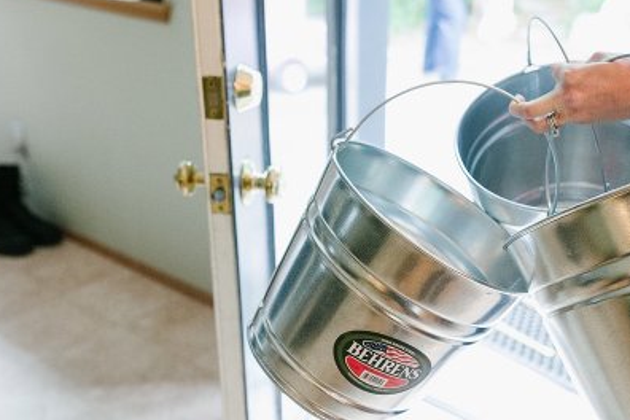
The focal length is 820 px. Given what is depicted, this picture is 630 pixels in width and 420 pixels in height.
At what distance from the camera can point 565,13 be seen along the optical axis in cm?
482

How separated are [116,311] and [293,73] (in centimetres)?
103

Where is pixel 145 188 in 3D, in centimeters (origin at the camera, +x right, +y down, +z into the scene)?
(-44, -6, 217)

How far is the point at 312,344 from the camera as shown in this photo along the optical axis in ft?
2.48

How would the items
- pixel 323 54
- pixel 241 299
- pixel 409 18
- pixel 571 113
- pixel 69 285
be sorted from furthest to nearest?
pixel 409 18, pixel 69 285, pixel 323 54, pixel 241 299, pixel 571 113

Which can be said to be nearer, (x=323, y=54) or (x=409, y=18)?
(x=323, y=54)

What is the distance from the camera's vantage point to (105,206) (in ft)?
7.62

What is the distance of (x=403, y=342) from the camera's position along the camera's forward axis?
716 millimetres

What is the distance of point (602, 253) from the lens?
0.60 metres

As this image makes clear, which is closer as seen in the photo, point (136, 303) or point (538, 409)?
point (538, 409)

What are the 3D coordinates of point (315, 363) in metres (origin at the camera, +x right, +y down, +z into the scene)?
(0.00, 0.14, 0.76)

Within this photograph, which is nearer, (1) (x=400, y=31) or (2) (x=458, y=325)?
(2) (x=458, y=325)

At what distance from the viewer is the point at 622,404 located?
25.4 inches

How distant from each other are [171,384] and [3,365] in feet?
1.35

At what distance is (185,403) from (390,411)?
1091 millimetres

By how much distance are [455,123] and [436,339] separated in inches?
10.2

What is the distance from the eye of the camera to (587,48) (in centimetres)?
331

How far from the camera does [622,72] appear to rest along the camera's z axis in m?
0.63

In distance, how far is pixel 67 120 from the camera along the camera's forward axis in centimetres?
231

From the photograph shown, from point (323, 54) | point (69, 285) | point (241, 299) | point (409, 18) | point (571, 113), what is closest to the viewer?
point (571, 113)

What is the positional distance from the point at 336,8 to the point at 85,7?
81 centimetres

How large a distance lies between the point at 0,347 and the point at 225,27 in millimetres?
1394

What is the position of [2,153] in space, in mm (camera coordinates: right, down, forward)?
(-985, -177, 2624)
